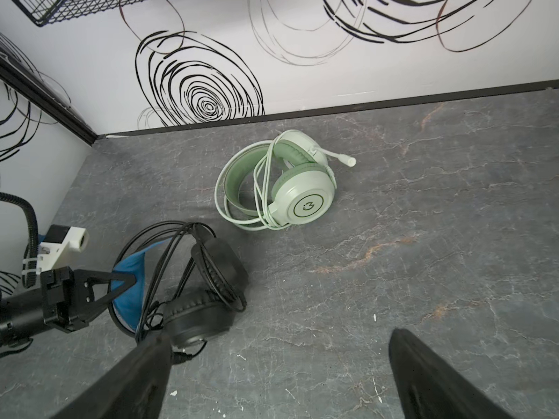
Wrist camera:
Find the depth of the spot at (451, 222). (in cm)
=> 36.4 centimeters
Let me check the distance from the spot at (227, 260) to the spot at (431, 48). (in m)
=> 0.498 meters
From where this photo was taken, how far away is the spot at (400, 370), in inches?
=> 3.4 inches
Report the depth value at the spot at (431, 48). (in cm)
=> 42.4 centimeters
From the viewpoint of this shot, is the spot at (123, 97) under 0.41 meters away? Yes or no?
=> no
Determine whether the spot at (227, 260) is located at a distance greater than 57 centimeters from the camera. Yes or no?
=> no
